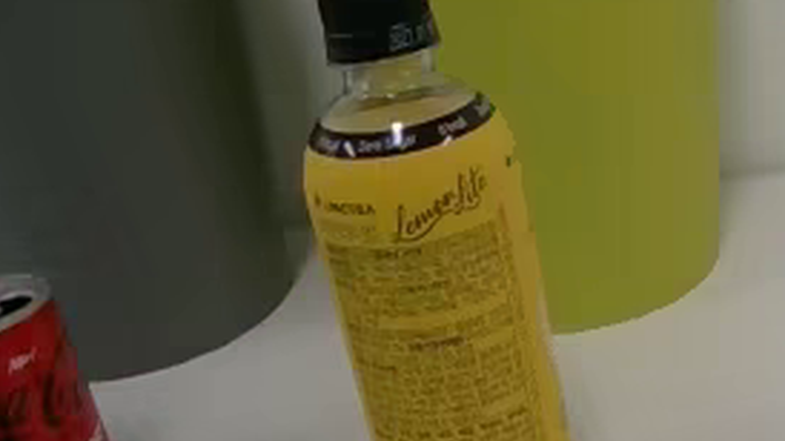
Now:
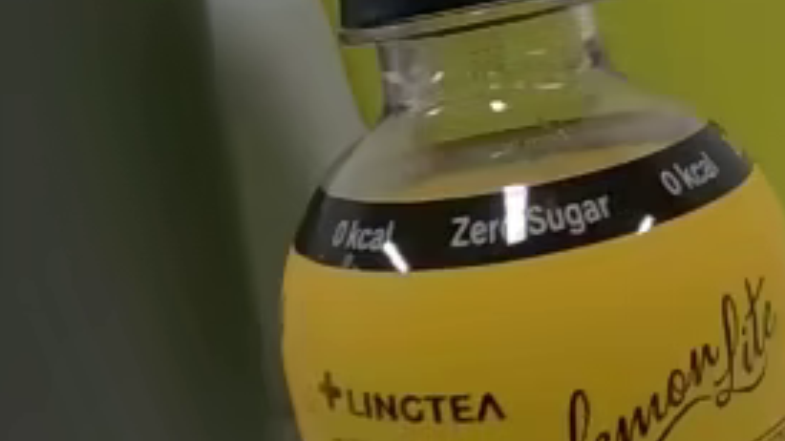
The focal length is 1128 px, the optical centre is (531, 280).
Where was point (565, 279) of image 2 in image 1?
[399, 165]
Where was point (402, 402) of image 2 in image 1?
[341, 206]
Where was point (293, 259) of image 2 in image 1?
[308, 150]
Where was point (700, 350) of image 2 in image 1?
[448, 193]
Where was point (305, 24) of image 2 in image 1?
out of view
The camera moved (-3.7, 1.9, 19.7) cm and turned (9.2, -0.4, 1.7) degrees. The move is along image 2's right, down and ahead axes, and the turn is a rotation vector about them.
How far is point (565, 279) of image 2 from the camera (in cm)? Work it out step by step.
Same point in image 1: (399, 165)
Lens distortion: small
Corrected for the turn = (399, 165) rotated by (-9.2, 0.4, -1.7) degrees = (407, 350)
Disparity in x = 407 − 565 = -158 px
Pixels from centre = 407 − 531 = -124 px
Depth = (focal length × move right − pixels from centre × move ahead) / disparity = (1128 × (-3.7) − (-124) × 19.7) / (-158) = (-4173.6 − (-2442.8)) / (-158) = -1730.8 / (-158) = 11.0 cm
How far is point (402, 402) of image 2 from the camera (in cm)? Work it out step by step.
Same point in image 1: (341, 206)
Lens distortion: small
Corrected for the turn = (341, 206) rotated by (-9.2, 0.4, -1.7) degrees = (349, 393)
Disparity in x = 349 − 402 = -53 px
Pixels from centre = 349 − 531 = -182 px
Depth = (focal length × move right − pixels from centre × move ahead) / disparity = (1128 × (-3.7) − (-182) × 19.7) / (-53) = (-4173.6 − (-3585.4)) / (-53) = -588.2 / (-53) = 11.1 cm
